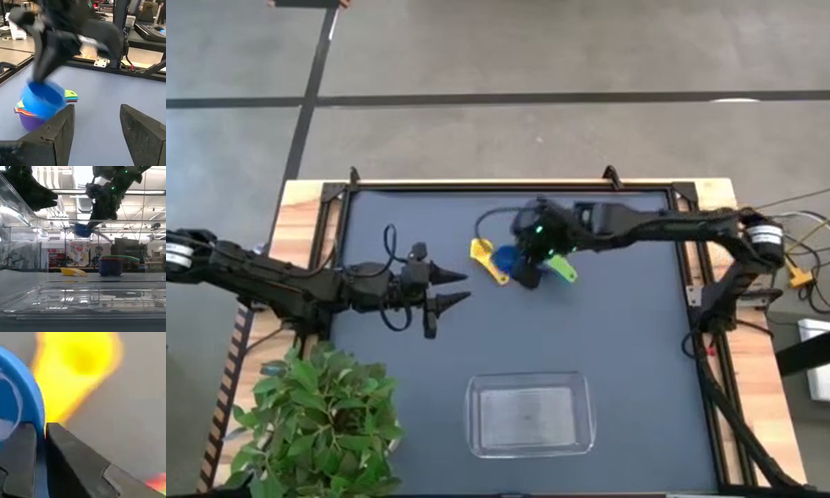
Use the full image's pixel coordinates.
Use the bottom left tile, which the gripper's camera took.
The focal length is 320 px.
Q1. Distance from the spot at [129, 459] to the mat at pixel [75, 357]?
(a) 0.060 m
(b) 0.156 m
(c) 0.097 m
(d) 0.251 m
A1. c

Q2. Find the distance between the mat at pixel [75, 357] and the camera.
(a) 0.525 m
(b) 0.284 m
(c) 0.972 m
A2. b

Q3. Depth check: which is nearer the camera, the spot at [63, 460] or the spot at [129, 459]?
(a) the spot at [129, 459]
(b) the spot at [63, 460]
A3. b

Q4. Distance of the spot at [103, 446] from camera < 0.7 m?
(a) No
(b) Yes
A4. b

